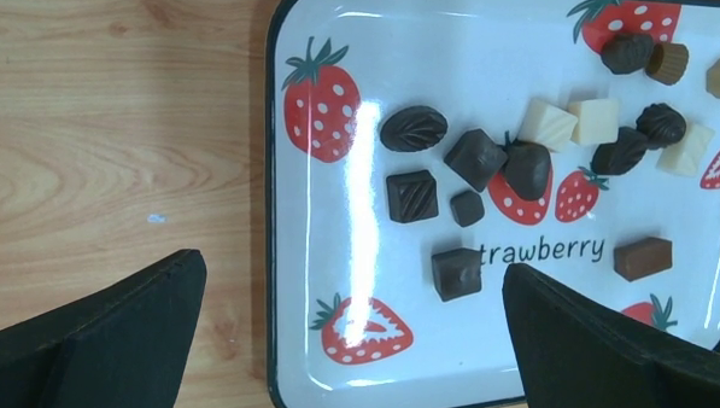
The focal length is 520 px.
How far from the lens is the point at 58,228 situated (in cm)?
25.9

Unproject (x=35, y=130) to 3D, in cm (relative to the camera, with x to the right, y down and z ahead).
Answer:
(-15.5, -3.5, 24.5)

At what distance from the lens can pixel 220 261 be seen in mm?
287

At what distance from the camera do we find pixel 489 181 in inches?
11.75

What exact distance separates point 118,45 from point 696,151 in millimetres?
350

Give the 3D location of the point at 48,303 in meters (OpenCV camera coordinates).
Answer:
(-0.162, 0.052, 0.267)

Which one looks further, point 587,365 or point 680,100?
point 680,100

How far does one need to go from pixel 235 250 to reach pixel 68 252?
84mm

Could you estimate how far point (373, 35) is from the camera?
10.74 inches

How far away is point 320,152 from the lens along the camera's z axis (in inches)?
11.10

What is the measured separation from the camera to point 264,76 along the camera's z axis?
0.836 feet

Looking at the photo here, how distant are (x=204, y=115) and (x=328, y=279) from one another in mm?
115

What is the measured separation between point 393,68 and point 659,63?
16.7cm

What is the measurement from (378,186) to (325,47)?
0.081 meters

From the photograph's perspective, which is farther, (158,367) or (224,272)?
(224,272)

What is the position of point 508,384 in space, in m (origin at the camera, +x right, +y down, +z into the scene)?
(0.101, 0.123, 0.355)

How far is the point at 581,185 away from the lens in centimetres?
33.7

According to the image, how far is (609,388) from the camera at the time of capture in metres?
0.087

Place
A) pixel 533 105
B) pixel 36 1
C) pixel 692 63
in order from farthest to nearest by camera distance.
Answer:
pixel 692 63 → pixel 533 105 → pixel 36 1

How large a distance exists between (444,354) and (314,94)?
0.188 metres

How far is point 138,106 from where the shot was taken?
10.04 inches

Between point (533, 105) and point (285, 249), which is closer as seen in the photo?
point (285, 249)

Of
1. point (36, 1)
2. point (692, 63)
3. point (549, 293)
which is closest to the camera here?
point (549, 293)
